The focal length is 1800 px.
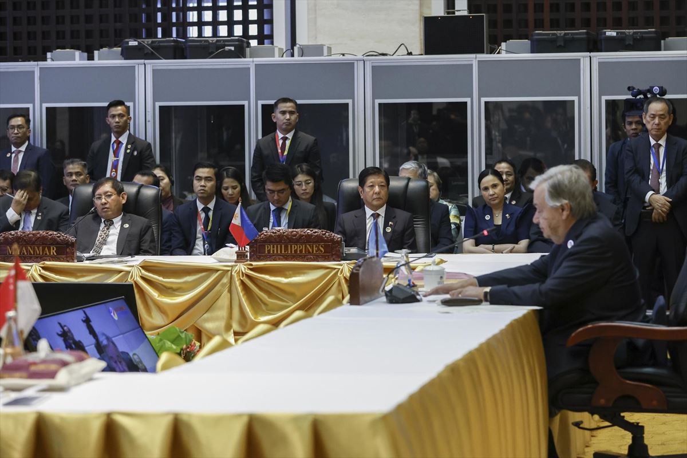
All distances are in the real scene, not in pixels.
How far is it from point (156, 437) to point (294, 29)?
14.9 meters

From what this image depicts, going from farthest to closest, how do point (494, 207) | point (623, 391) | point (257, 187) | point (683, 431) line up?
point (257, 187), point (494, 207), point (683, 431), point (623, 391)

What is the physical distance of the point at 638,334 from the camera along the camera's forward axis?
4.52 metres

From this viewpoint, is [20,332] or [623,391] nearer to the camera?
[20,332]

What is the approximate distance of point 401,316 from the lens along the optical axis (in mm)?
4471

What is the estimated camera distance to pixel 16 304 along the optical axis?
109 inches

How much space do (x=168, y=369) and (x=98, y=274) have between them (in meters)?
4.50

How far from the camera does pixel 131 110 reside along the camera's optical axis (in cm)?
1395

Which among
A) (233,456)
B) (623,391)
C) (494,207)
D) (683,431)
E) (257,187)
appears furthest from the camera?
(257,187)

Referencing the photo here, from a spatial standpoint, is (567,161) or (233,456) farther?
(567,161)

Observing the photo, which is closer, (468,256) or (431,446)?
(431,446)

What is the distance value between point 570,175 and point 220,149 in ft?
30.0

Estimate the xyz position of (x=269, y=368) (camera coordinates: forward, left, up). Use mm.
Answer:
(3041, 124, -235)

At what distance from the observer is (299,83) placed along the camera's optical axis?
13731 millimetres

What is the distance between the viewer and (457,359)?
10.6 feet

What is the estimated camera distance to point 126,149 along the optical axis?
42.9 ft

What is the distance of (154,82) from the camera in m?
13.9

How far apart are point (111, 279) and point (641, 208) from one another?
13.1 ft

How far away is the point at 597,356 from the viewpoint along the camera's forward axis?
473 centimetres

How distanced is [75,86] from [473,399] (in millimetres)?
11120

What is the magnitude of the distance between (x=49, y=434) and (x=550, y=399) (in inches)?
103

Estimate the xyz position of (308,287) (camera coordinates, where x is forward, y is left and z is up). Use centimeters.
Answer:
(746, 14, -24)

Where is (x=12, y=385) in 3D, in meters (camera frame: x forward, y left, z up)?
(2.69, 0.49, -0.23)
